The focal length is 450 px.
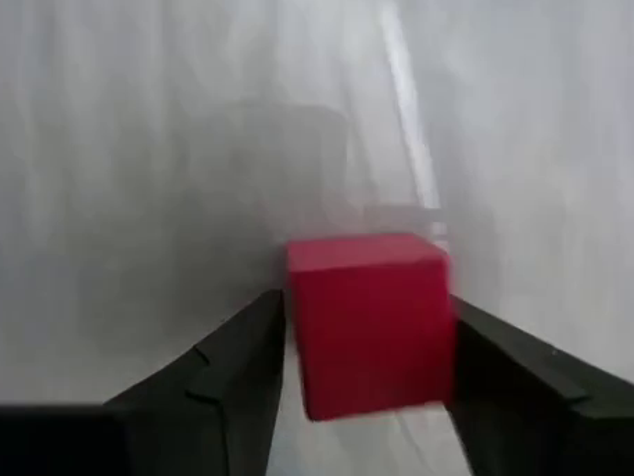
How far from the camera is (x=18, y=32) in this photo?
98 mm

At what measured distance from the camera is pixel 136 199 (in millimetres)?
106

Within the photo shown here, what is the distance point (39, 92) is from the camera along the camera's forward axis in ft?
0.33

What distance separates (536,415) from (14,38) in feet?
0.41

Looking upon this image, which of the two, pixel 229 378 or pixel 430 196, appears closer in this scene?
pixel 229 378

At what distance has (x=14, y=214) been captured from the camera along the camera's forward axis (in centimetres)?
10.4

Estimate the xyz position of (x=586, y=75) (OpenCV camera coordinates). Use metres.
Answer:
(0.067, -0.040, 0.111)

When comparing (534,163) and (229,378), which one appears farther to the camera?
(534,163)

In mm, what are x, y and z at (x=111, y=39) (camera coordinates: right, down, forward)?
(-46, -45, 100)

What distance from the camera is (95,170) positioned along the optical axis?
105 mm

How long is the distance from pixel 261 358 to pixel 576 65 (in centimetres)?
10.2

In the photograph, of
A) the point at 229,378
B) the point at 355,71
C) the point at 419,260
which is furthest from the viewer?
the point at 355,71

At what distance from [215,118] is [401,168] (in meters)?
0.05

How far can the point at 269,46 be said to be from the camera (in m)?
0.10

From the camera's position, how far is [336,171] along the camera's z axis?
110 millimetres

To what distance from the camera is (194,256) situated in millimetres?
110

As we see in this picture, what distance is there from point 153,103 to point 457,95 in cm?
7.2

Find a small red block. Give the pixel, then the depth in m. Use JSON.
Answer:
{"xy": [365, 322], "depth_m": 0.085}
